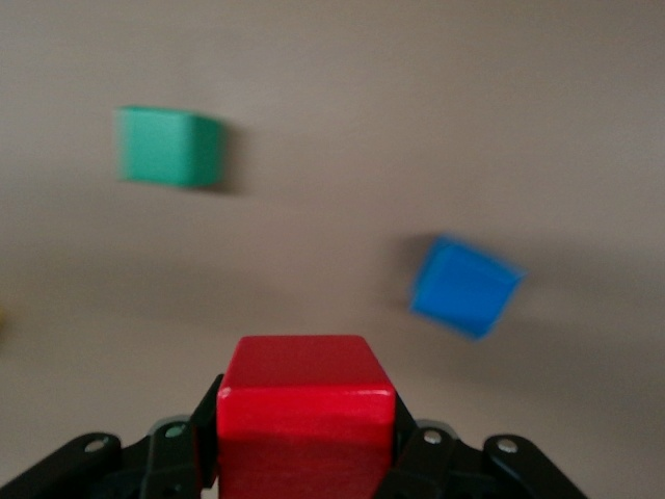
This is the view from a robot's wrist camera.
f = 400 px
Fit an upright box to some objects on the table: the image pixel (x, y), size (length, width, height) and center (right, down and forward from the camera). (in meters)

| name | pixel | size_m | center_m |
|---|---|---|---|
| green block | [173, 147] | [0.056, 0.049, 0.049] | [-0.114, -0.074, 0.292] |

